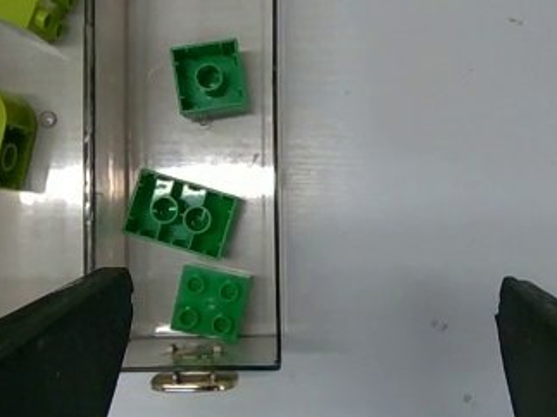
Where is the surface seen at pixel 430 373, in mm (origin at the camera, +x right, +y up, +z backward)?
(77, -84, -339)

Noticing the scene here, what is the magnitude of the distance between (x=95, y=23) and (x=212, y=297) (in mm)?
132

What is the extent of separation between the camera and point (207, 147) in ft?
1.135

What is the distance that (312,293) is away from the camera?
1.125 feet

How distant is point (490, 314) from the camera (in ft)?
1.109

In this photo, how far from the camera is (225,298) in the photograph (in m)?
0.320

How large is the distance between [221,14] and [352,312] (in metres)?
0.165

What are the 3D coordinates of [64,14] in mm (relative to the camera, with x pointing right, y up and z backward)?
(-105, 96, -345)

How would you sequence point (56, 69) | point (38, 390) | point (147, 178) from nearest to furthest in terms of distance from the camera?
1. point (38, 390)
2. point (147, 178)
3. point (56, 69)

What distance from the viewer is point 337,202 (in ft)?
1.125

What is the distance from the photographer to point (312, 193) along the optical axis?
0.344 meters

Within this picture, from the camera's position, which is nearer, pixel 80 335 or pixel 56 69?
pixel 80 335

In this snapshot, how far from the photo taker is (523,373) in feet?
0.407

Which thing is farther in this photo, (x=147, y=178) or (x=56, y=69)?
(x=56, y=69)

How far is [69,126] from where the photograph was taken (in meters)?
0.349

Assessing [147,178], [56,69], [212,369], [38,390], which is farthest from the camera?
[56,69]

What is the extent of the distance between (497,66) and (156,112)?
175mm

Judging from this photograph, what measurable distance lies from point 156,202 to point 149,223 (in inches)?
0.41

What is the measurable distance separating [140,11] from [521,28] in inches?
7.65

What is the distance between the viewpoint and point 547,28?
338 millimetres

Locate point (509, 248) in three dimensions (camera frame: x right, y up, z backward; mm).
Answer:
(118, -21, -338)

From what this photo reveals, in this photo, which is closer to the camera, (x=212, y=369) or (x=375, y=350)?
(x=212, y=369)

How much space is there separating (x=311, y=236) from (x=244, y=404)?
91 mm
